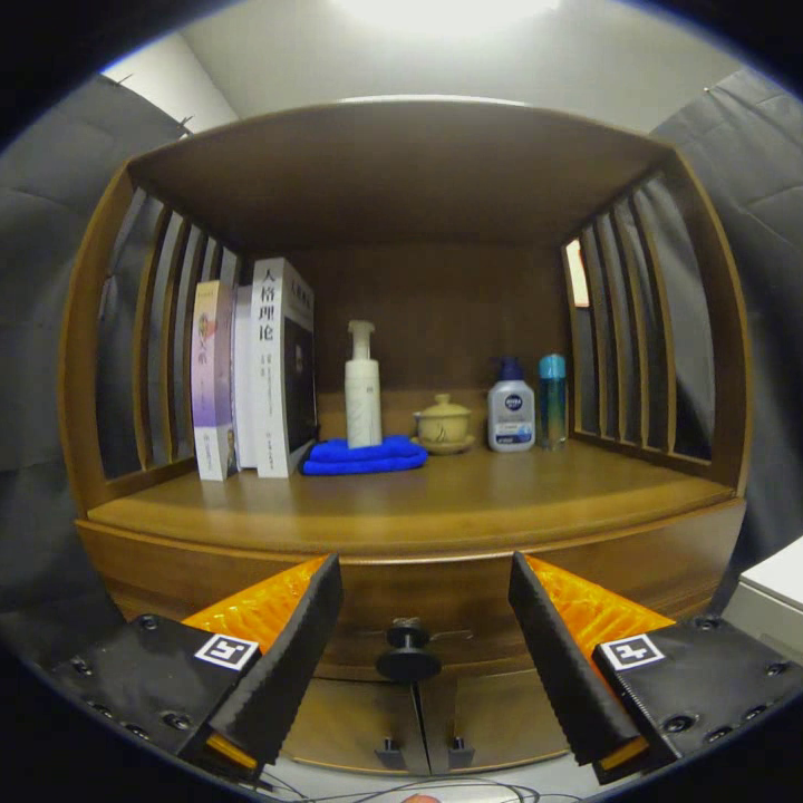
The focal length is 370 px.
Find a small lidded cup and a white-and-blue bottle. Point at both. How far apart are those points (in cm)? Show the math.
Small lidded cup: pixel (444, 424), depth ≈ 45.3 cm
White-and-blue bottle: pixel (511, 410), depth ≈ 46.3 cm
Difference in the image plane ≈ 8.9 cm
Depth difference = 46.3 - 45.3 = 1.0 cm
Total distance = √(difference in the image plane² + depth difference²) = √(8.9² + 1.0²) = 9.0 cm
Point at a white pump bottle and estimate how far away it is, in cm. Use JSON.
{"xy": [363, 390], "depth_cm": 43.2}
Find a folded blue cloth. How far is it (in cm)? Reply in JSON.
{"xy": [365, 455], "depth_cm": 38.2}
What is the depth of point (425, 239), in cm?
50.8
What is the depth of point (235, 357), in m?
0.362
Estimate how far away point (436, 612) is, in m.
0.195
